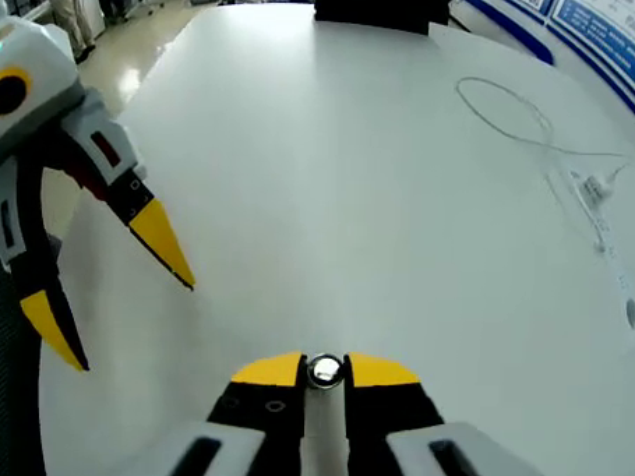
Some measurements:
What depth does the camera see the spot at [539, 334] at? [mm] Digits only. 182
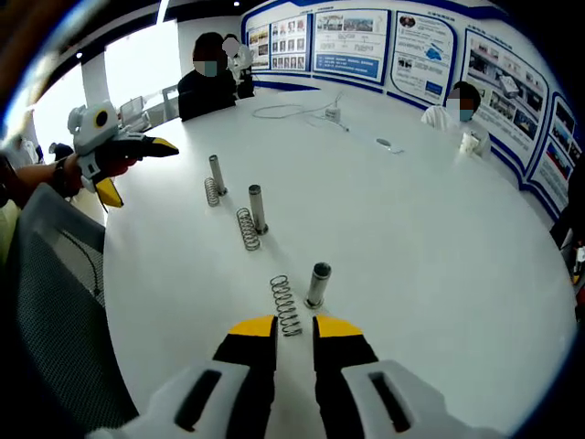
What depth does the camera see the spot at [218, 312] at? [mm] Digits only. 147
